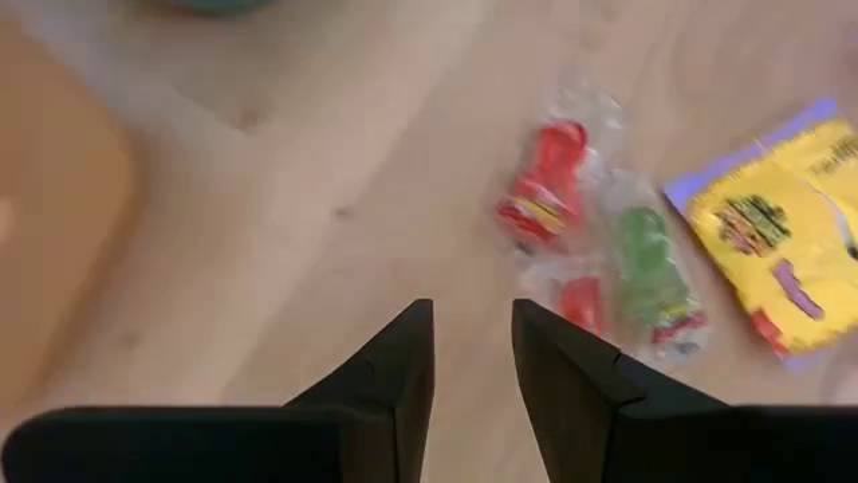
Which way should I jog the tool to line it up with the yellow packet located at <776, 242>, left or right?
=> It's right for the yellow packet located at <776, 242>.
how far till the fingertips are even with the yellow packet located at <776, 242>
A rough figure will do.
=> About 53 millimeters along the axis.
